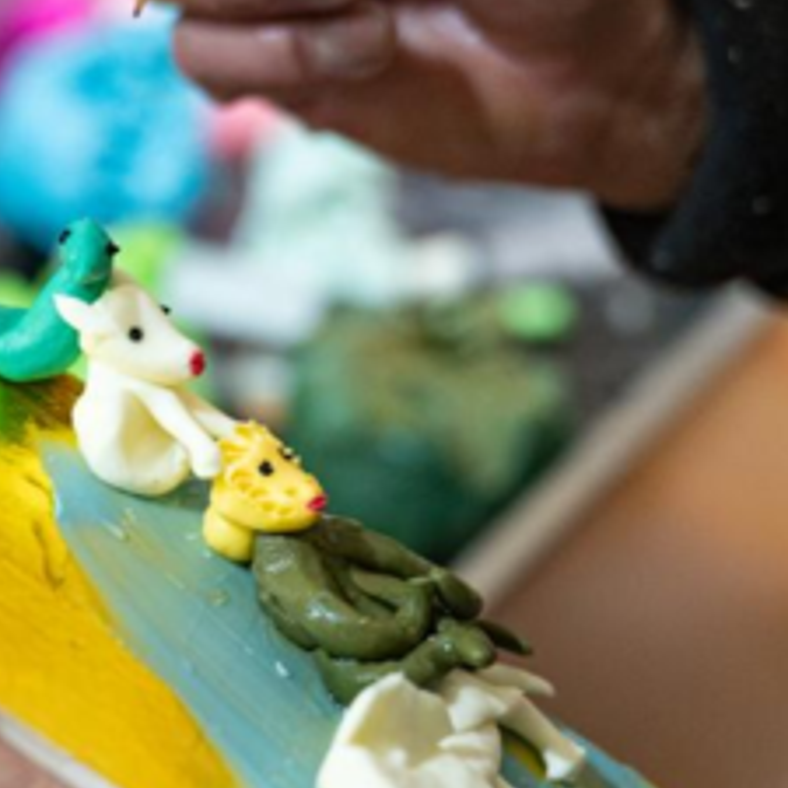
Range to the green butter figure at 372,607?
~39.9 centimeters
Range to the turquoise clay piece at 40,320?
~41.3 centimeters
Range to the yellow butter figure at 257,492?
~40.2 centimeters
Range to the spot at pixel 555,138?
~63.5 centimeters
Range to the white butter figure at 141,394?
~41.0 centimeters
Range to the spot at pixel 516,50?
~61.8 centimeters
